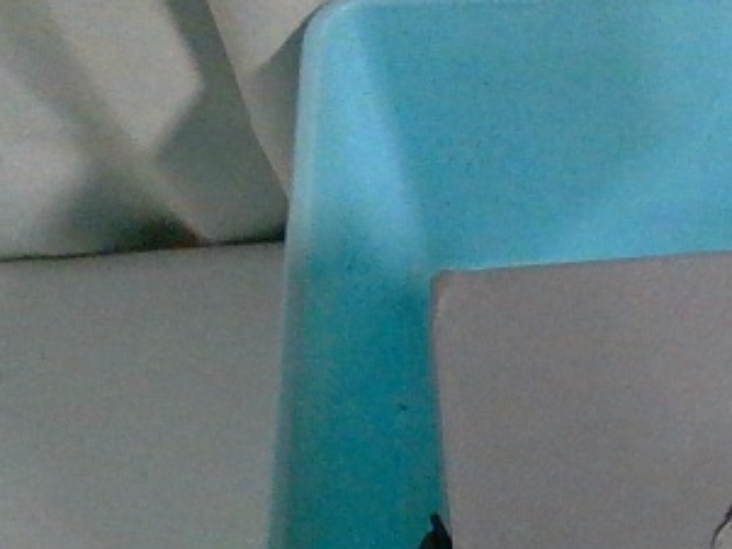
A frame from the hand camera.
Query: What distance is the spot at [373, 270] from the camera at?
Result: 212 millimetres
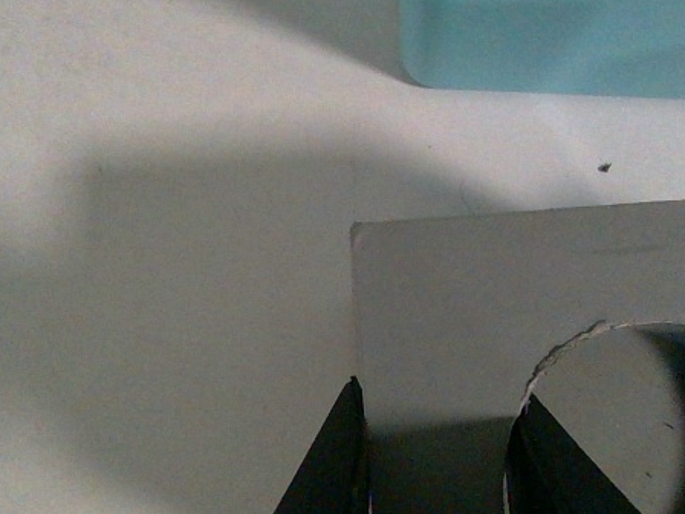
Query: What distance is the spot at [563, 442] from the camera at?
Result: 82 millimetres
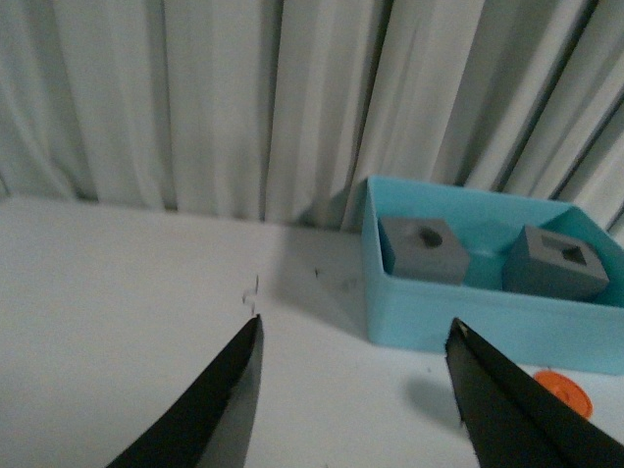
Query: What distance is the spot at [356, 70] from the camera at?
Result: 476 millimetres
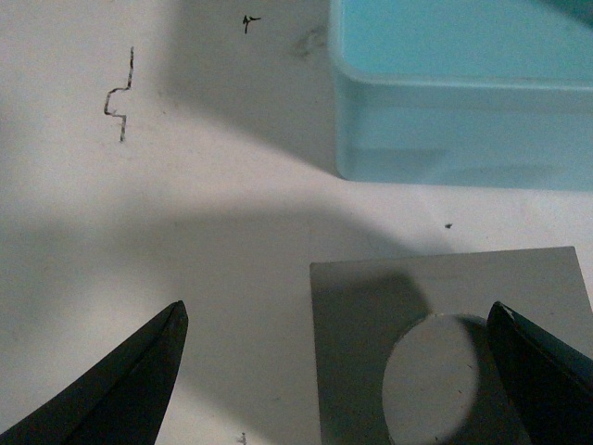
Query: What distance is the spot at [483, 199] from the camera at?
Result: 210 millimetres
